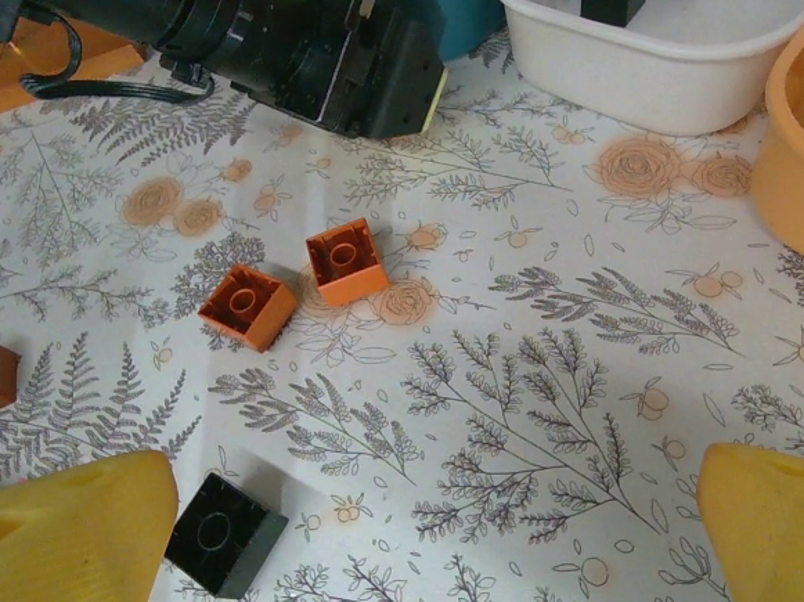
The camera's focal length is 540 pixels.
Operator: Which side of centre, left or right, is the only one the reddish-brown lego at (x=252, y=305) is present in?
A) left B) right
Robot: A)
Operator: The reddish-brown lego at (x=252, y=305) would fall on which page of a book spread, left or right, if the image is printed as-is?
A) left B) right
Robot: A)
